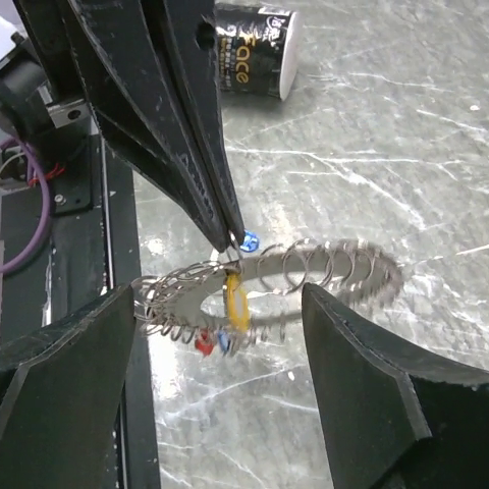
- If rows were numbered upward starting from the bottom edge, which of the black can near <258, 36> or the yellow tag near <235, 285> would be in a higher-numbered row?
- the black can
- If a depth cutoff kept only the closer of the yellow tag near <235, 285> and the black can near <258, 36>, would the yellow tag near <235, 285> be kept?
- yes
